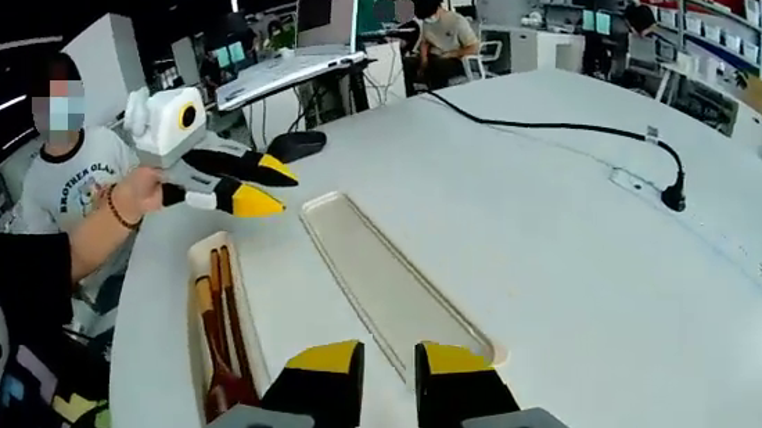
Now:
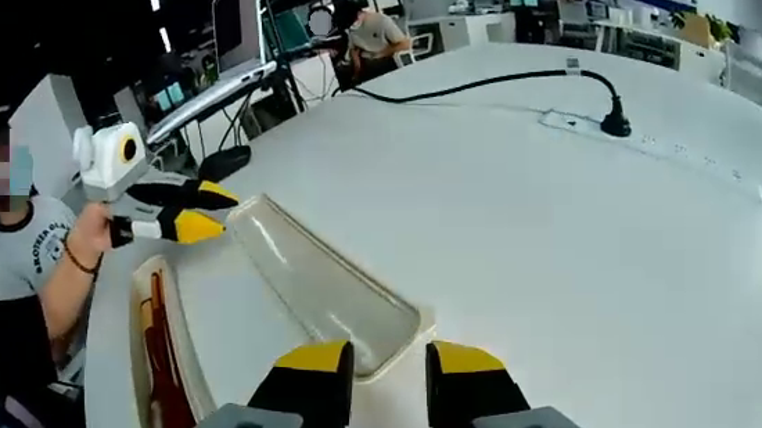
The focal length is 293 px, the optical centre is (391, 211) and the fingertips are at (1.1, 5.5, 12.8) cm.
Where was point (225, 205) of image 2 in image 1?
[285, 184]
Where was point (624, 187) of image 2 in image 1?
[671, 263]
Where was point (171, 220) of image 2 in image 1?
[228, 194]
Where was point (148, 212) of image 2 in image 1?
[205, 183]
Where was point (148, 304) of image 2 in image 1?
[206, 282]
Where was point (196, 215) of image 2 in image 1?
[254, 191]
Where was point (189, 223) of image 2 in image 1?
[247, 199]
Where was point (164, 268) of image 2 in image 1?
[227, 248]
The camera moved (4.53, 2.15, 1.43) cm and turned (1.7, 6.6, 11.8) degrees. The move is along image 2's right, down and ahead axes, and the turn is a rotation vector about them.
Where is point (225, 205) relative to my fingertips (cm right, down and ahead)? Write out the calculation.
Match in image 1: (285, 184)
Lens distortion: too large to triangulate
Estimated depth ≈ 27.3 cm
Right of the camera ≈ -17.4 cm
Down from the camera ≈ -0.6 cm
From the fingertips = (right, down, depth) − fingertips = (-17.4, -0.6, 27.3) − (1.1, 5.5, 12.8) = (-18.5, -6.1, 14.5) cm
Is that point where the fingertips would close? no
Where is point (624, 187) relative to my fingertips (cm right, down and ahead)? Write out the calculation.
Match in image 1: (671, 263)
Lens distortion: too large to triangulate
Estimated depth ≈ 17.7 cm
Right of the camera ≈ 18.4 cm
Down from the camera ≈ -1.9 cm
From the fingertips = (right, down, depth) − fingertips = (18.4, -1.9, 17.7) − (1.1, 5.5, 12.8) = (17.3, -7.4, 4.9) cm
Is that point where the fingertips would close? no
